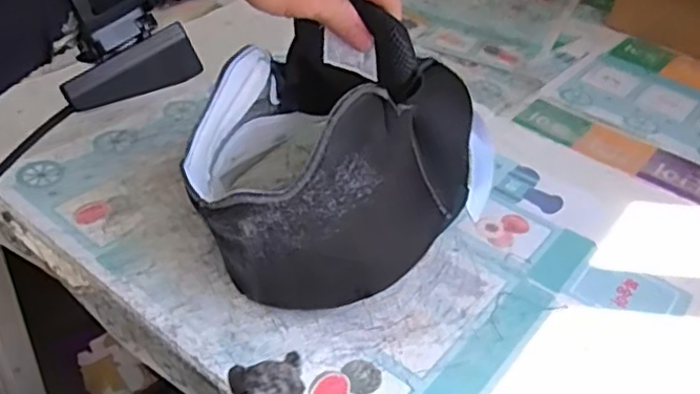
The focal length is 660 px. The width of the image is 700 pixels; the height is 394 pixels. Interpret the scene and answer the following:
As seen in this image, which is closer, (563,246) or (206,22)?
(563,246)

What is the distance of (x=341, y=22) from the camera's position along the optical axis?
16.93 inches

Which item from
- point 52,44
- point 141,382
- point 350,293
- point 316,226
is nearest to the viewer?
point 52,44

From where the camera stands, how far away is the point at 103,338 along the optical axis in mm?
1256

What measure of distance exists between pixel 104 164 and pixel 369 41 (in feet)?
1.00

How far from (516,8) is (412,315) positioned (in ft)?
2.33

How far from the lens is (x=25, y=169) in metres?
0.59

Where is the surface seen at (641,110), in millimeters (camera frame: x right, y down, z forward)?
(351, -104, 806)

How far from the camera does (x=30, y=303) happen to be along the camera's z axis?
1.15m

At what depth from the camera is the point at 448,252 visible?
56.2 cm

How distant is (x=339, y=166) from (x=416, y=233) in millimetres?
85

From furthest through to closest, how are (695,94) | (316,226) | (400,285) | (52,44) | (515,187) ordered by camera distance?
(695,94), (515,187), (400,285), (316,226), (52,44)

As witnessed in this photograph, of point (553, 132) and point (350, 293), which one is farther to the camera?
point (553, 132)

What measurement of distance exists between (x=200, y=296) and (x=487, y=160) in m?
0.27

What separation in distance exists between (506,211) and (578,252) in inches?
2.91

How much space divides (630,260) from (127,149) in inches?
18.75

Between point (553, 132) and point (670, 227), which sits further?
point (553, 132)

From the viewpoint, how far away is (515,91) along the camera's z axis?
0.82 metres

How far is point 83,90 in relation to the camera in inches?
13.08

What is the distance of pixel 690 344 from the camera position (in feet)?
1.69

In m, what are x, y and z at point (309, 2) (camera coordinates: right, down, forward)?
(-0.024, -0.115, 0.390)

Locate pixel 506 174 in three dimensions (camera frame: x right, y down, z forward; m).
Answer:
(0.157, -0.022, 0.667)

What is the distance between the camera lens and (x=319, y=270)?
452mm
